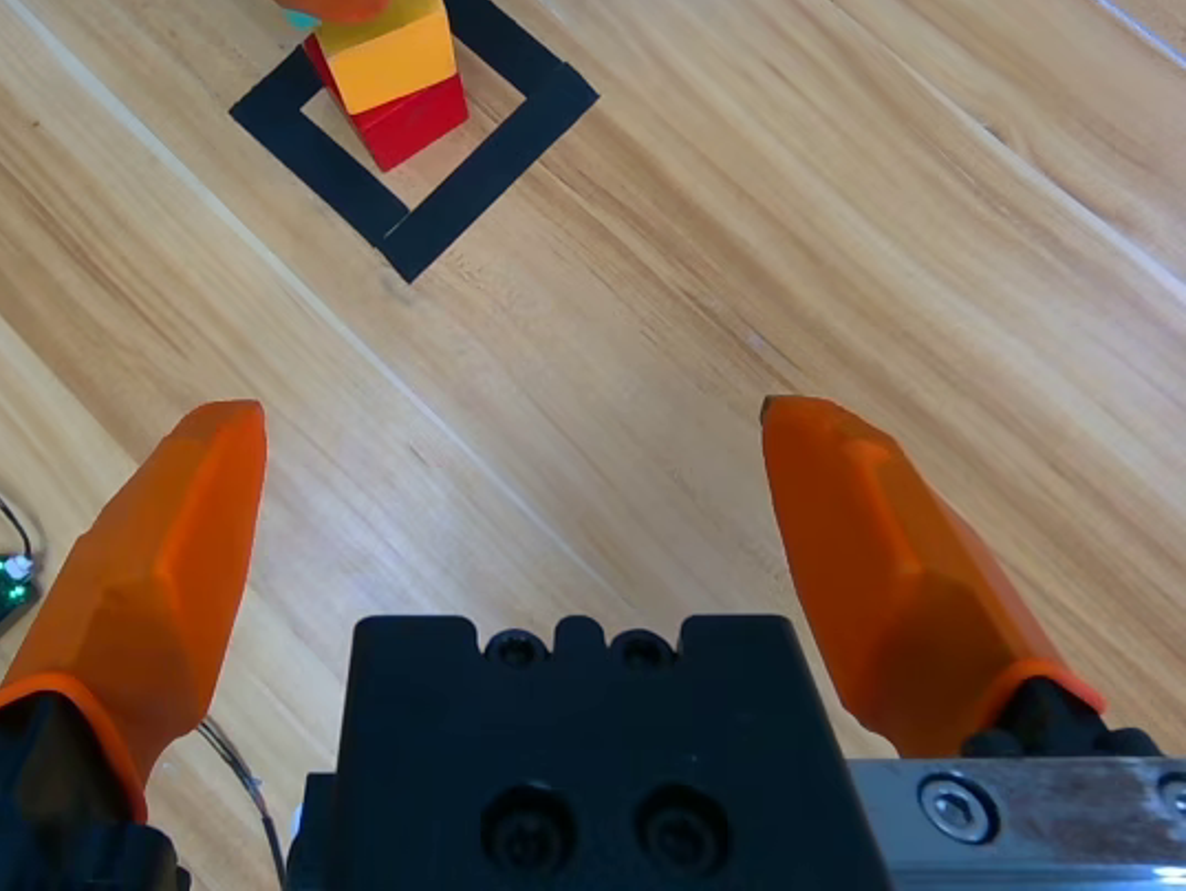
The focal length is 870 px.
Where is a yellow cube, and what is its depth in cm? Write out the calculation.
Position in the image: (384, 58)
Opposite edges: (332, 69), (448, 23)
Size in the image = √((448 − 332)² + (69 − 23)²) = 125 px
Real size ≈ 3.8 cm
Distance from the camera = focal length × real size ÷ size in the image = 870 × 3.8 ÷ 125 = 26.4 cm
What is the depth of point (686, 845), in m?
0.065
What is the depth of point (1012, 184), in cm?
31.4
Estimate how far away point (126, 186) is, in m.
0.338
